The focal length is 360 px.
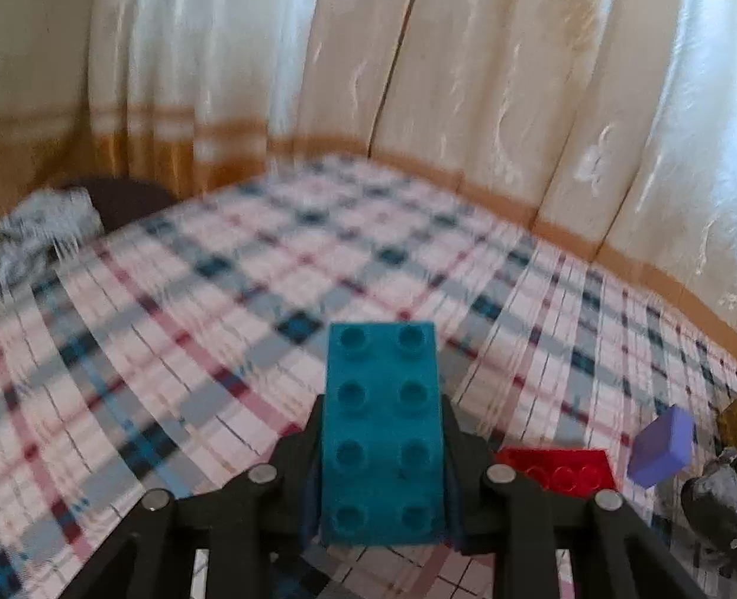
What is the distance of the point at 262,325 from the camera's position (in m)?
0.20

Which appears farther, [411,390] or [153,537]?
[411,390]

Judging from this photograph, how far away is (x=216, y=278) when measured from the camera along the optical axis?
224 mm

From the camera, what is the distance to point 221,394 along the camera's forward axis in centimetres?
15.8

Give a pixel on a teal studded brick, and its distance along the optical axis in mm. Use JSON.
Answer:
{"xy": [381, 431], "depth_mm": 93}

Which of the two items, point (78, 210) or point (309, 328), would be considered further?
point (78, 210)

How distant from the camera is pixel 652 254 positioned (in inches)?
12.70

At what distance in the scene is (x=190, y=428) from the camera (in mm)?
140

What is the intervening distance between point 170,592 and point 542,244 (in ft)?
1.37

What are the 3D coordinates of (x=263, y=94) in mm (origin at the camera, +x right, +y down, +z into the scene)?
(-160, -310, 469)

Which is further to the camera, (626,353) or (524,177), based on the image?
(524,177)

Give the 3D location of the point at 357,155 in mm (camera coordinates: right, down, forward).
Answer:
(-16, -196, 465)

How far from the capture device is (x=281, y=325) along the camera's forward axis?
202 millimetres

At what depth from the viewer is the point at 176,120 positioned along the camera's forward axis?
56.7 cm

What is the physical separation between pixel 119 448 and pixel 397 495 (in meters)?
0.12

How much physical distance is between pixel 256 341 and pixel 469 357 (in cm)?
12.4

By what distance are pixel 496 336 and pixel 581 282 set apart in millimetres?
168

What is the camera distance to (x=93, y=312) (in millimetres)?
177
